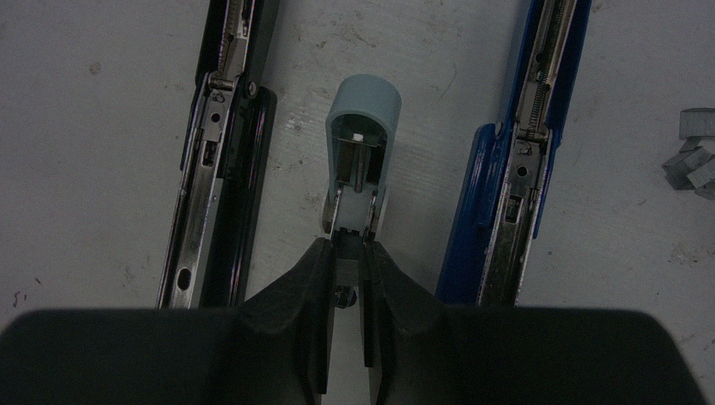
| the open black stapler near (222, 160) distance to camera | 15.5 cm |
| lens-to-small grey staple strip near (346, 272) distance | 15.9 cm |
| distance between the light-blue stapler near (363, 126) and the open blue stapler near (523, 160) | 7.2 cm |
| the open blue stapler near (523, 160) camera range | 14.7 cm |
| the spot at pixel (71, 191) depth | 19.2 cm |
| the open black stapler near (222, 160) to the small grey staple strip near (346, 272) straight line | 7.2 cm |
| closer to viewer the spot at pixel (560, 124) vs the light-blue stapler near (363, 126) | the light-blue stapler near (363, 126) |
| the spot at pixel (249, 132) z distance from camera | 16.9 cm |
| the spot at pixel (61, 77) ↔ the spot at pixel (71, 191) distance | 6.1 cm |
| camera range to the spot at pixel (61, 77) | 19.2 cm |
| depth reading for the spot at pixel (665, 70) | 16.5 cm |
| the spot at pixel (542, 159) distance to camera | 14.6 cm |
